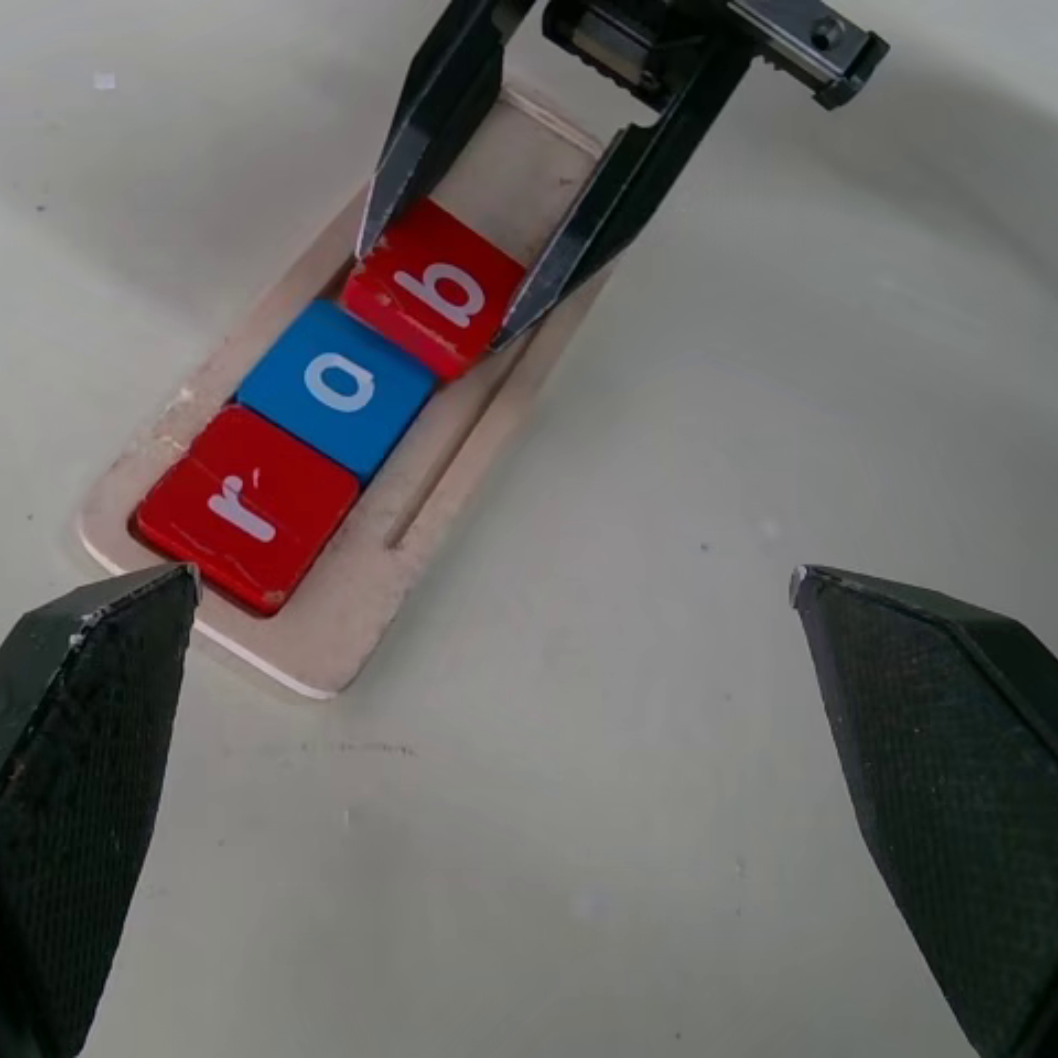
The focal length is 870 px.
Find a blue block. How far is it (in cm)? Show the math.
Position in the image: (333, 384)
Opposite edges: (273, 344), (404, 430)
Size in pixels = sqrt((404 - 273)**2 + (430 - 344)**2) = 157 px
Physical size ~ 3.1 cm
Depth = focal length * physical size / size in pixels = 870 * 3.1 / 157 = 17.2 cm
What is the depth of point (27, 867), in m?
0.063
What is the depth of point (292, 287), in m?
0.187
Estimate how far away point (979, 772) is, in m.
0.069
